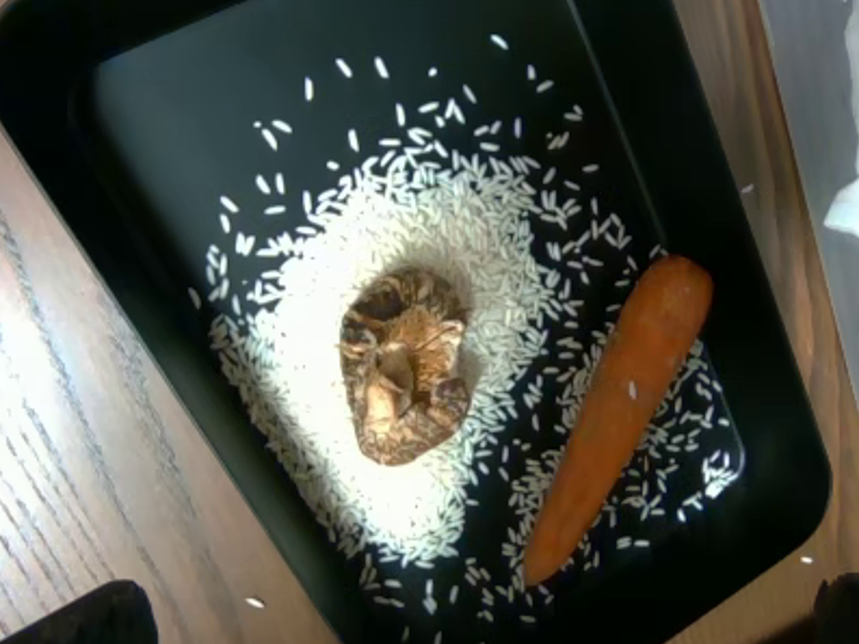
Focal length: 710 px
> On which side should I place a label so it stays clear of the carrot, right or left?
left
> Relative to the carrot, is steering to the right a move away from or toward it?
toward
